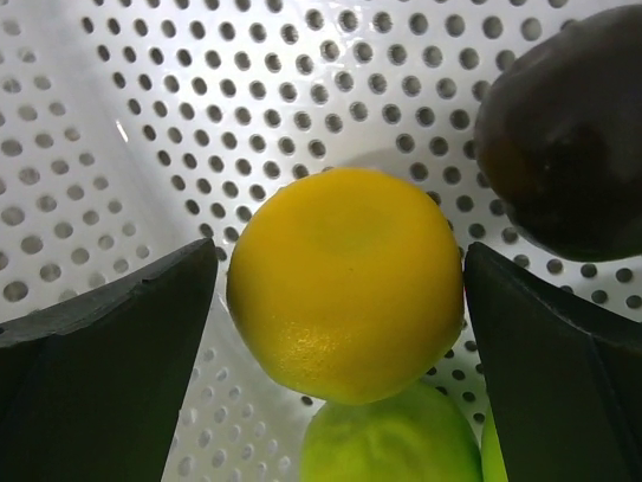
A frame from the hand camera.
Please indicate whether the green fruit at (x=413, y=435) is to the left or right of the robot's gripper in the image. right
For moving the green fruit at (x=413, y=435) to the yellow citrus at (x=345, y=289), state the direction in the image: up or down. up
